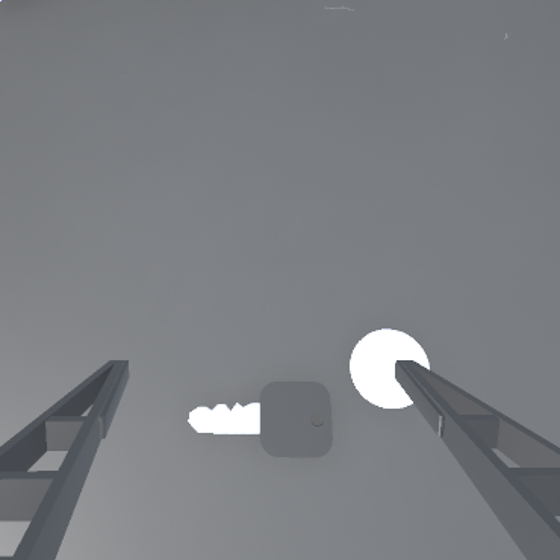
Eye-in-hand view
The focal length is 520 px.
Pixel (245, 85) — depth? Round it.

0.18 meters

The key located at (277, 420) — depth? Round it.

0.15 meters

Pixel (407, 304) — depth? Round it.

0.16 meters

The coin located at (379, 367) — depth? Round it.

0.16 meters

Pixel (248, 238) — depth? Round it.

0.17 meters

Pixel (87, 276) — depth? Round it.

0.17 meters

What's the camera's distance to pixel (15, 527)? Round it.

0.16 meters

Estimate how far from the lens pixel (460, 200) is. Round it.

0.17 meters

